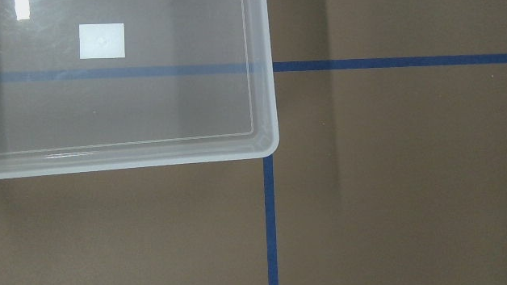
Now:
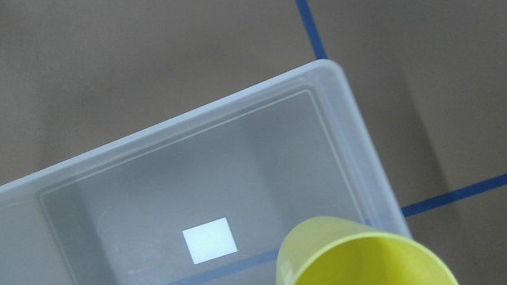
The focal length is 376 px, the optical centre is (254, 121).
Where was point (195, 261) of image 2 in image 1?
[82, 56]
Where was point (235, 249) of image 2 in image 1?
[122, 55]
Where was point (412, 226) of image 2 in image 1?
[289, 81]
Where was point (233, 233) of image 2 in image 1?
[126, 40]
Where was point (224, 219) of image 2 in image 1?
[122, 25]
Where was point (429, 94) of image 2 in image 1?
out of view
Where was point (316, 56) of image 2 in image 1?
out of view
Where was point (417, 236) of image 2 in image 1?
[291, 91]
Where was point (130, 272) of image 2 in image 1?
[16, 49]
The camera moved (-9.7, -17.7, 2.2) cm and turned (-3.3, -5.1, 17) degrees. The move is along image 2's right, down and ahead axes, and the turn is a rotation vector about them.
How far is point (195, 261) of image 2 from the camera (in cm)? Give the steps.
Same point in image 1: (82, 56)
Lens distortion: small
Without the rotation = (82, 56) rotated by (3.3, 5.1, -17) degrees = (105, 84)
Disparity in y = 84 - 261 = -177 px
Pixels from centre = 84 - 121 = -37 px
Depth = (focal length * move down - pixels from centre * move ahead) / disparity = (376 * (-17.7) - (-37) * 2.2) / (-177) = (-6655.2 - (-81.4)) / (-177) = -6573.8 / (-177) = 37.1 cm
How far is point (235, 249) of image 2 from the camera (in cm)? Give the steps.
Same point in image 1: (122, 55)
Lens distortion: small
Without the rotation = (122, 55) rotated by (3.3, 5.1, -17) degrees = (141, 71)
Disparity in y = 71 - 249 = -178 px
Pixels from centre = 71 - 121 = -50 px
Depth = (focal length * move down - pixels from centre * move ahead) / disparity = (376 * (-17.7) - (-50) * 2.2) / (-178) = (-6655.2 - (-110)) / (-178) = -6545.2 / (-178) = 36.8 cm
